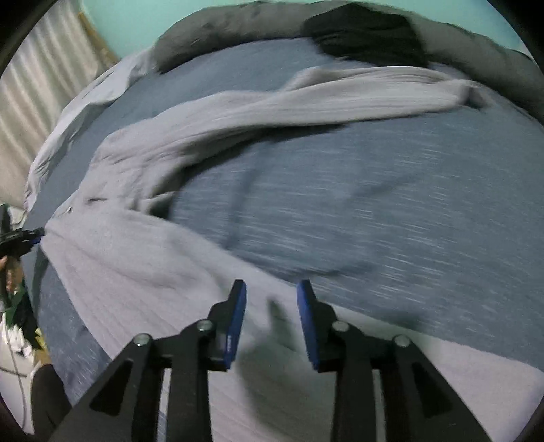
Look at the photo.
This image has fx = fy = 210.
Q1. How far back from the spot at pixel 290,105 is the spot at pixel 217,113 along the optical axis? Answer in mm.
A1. 37 millimeters

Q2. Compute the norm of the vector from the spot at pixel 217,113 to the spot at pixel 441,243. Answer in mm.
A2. 315 millimeters

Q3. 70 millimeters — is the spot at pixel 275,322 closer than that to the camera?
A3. No

